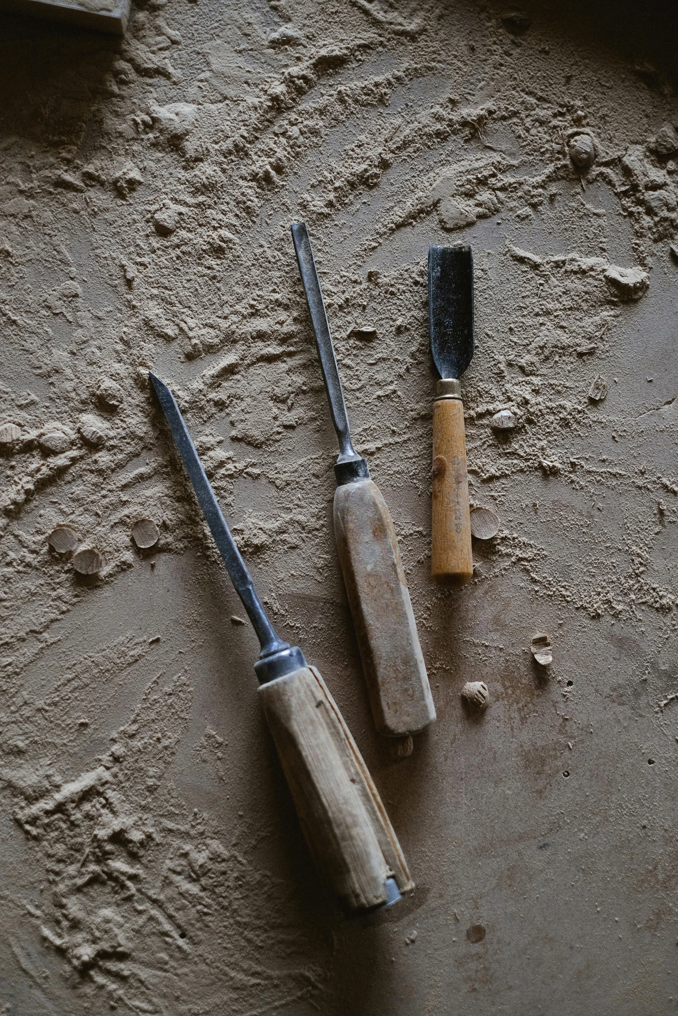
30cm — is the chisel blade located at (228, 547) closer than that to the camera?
Nope.
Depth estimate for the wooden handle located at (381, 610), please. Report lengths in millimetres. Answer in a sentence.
Along the camera's viewing axis, the wooden handle located at (381, 610) is 411mm out.
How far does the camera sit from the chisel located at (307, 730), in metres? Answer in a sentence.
Looking through the camera, the chisel located at (307, 730) is about 0.382m away.
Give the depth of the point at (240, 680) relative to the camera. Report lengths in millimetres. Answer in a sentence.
From the viewpoint of this photo, the point at (240, 680) is 426mm away.
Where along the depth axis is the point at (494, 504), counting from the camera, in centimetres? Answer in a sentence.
The range from the camera to the point at (494, 504) is 44.9cm.
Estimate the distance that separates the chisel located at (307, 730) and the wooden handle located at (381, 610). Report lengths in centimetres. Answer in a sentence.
The 3D distance between the chisel located at (307, 730) and the wooden handle located at (381, 610) comes to 6.8cm.
